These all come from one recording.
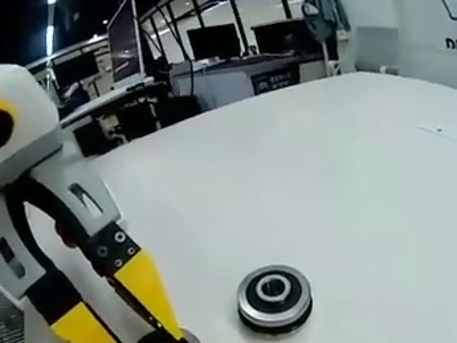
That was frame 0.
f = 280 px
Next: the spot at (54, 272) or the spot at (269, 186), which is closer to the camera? the spot at (54, 272)
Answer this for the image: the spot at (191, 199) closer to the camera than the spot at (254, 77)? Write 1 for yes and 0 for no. 1
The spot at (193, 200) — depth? about 29.5 cm
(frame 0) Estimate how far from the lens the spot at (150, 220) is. about 27.4 cm
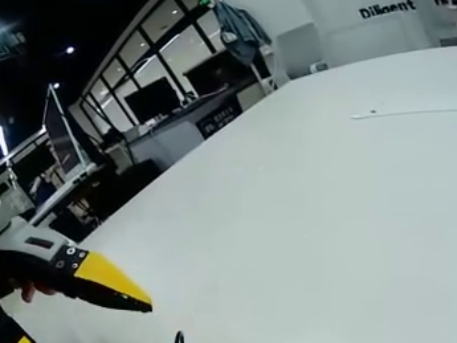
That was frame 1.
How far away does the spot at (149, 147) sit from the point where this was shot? about 244.0 cm
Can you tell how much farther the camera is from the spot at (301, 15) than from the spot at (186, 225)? about 162.1 cm
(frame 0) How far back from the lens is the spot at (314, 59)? about 213.7 cm
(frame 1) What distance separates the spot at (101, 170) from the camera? about 66.9 cm
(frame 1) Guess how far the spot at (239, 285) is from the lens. about 20.9 cm
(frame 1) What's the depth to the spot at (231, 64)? about 240.6 cm
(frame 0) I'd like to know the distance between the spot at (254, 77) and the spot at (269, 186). about 188.0 cm
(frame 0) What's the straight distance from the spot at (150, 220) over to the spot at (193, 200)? about 5.1 cm
